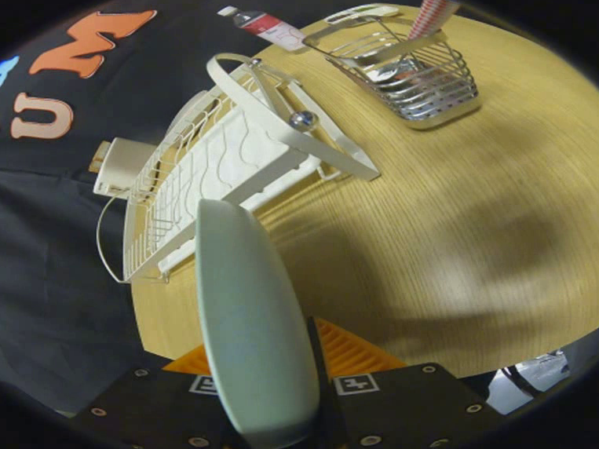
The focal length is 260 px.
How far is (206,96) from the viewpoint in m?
0.298

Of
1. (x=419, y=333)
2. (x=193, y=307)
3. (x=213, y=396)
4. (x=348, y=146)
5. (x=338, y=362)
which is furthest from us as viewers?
(x=193, y=307)

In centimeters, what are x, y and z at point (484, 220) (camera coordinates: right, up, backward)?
(12.4, 0.4, -14.0)

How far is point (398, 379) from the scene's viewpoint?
0.064 m

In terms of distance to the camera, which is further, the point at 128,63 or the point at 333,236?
the point at 128,63

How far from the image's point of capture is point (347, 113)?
0.234 metres

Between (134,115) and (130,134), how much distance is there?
9.1cm

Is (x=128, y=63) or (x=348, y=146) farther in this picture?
(x=128, y=63)

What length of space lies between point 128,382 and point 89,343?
3.414 ft

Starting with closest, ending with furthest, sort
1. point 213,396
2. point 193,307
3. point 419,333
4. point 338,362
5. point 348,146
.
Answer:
point 213,396 < point 338,362 < point 419,333 < point 348,146 < point 193,307

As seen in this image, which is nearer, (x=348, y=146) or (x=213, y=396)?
(x=213, y=396)

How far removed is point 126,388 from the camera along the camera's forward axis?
50 millimetres

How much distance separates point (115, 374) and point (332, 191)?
1087 millimetres

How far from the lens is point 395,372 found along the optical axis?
0.069m

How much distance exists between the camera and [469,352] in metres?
0.122

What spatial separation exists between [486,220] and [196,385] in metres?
0.186

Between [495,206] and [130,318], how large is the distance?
3.826 ft

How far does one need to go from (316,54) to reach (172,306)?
1.679ft

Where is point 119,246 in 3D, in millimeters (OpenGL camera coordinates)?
(-829, -112, -980)

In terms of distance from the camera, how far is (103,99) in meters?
0.489

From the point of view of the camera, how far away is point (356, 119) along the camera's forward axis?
8.90 inches

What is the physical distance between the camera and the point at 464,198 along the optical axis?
153 millimetres

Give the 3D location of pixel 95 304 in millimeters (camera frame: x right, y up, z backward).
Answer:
(-815, -368, -746)
